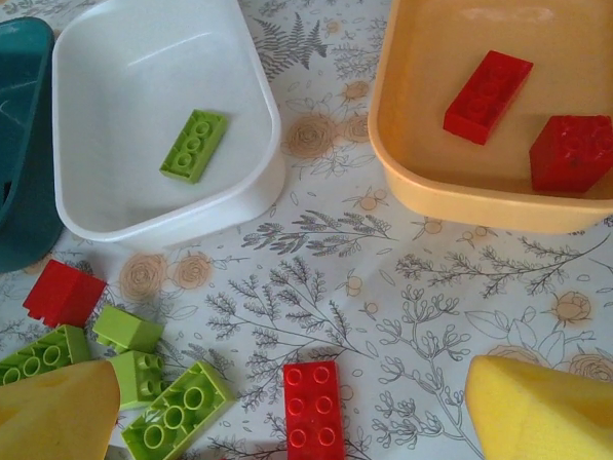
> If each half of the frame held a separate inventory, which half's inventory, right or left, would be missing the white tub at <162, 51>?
right
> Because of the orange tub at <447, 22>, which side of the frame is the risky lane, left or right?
right
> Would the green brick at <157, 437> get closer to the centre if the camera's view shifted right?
no
